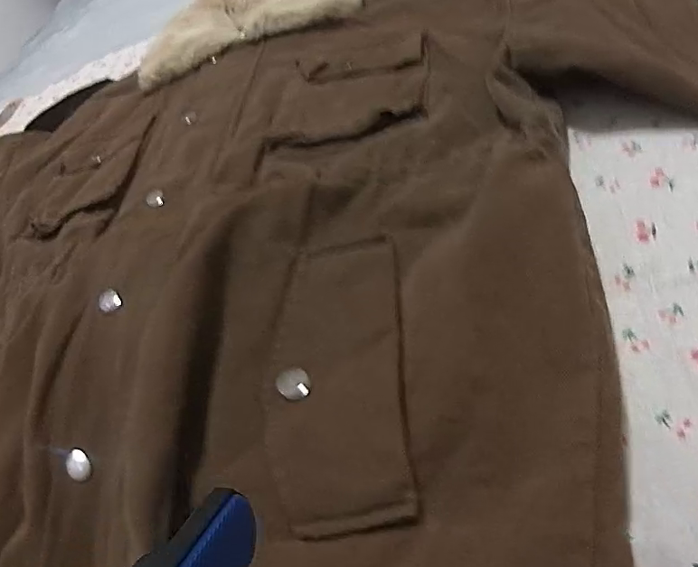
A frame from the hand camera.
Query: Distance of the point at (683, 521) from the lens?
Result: Its depth is about 17.5 cm.
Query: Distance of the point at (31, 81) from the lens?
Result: Its depth is about 95.9 cm.
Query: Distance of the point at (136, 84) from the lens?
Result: Its depth is about 58.9 cm.
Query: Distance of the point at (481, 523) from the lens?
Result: Its depth is about 18.7 cm.
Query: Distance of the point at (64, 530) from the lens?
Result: Its depth is about 24.4 cm.
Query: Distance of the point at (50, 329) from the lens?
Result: Its depth is about 34.5 cm.
